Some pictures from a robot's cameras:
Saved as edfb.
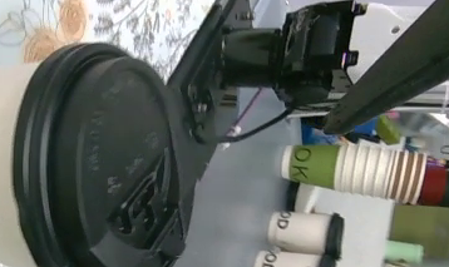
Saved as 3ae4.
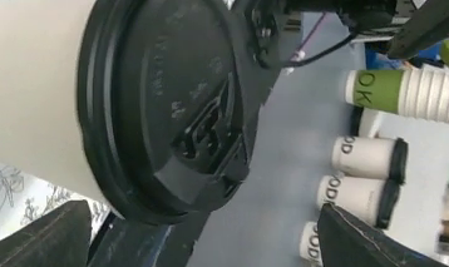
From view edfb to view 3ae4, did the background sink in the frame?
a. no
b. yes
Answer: a. no
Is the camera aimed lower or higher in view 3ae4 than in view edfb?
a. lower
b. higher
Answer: a. lower
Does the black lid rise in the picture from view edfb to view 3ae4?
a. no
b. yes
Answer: b. yes
